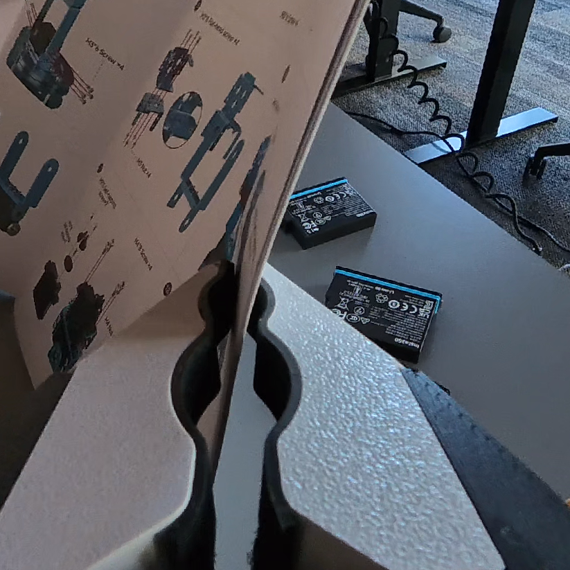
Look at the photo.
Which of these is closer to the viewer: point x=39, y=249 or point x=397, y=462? point x=397, y=462
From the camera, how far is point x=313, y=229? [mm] 332 mm
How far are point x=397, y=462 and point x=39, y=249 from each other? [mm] 239 mm
